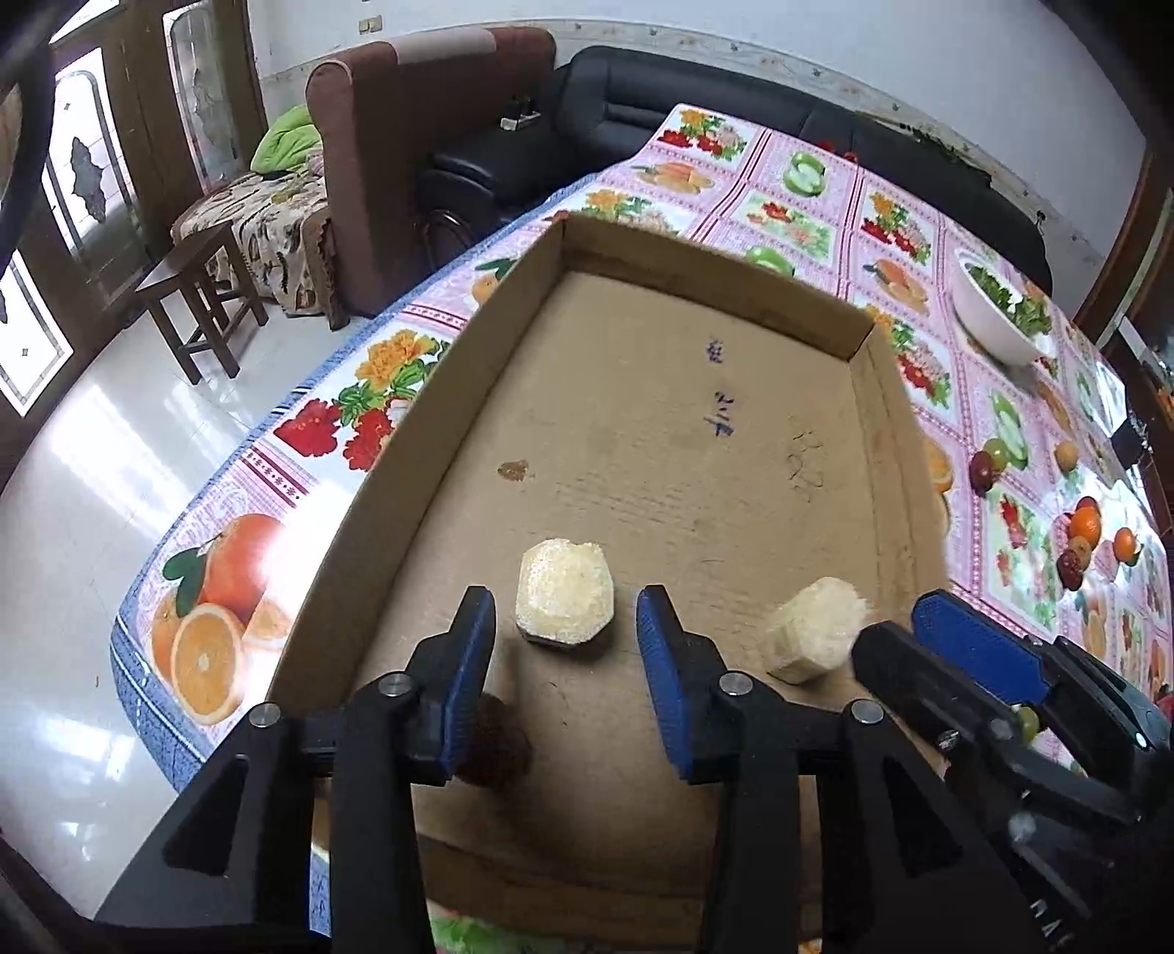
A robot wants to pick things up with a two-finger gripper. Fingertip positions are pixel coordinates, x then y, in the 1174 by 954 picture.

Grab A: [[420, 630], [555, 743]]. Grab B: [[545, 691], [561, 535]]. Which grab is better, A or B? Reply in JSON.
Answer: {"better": "B", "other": "misses"}

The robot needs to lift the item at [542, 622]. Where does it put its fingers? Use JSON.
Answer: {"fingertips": [[486, 598], [637, 619]]}

